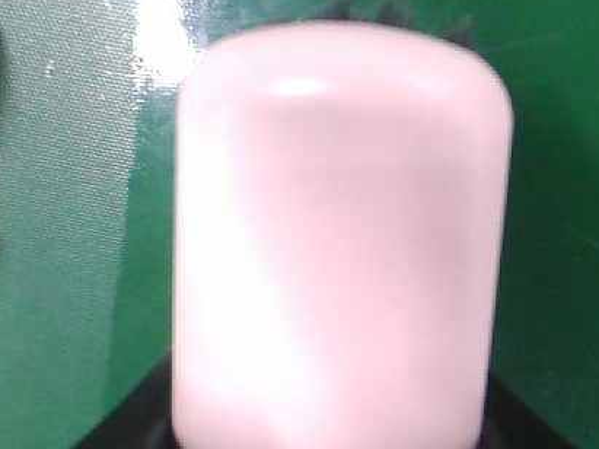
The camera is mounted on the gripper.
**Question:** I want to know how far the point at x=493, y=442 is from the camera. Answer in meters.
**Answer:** The depth is 0.094 meters.

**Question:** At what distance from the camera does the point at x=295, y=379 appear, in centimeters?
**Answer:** I'd say 9.3 centimeters.

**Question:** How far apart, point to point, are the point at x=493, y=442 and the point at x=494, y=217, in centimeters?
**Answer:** I get 2.9 centimeters.

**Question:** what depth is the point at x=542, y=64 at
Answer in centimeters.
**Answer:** I'd estimate 19.0 centimeters.

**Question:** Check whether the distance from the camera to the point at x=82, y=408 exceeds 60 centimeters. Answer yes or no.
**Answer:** No.

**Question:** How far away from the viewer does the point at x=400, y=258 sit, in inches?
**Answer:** 3.6 inches or so.

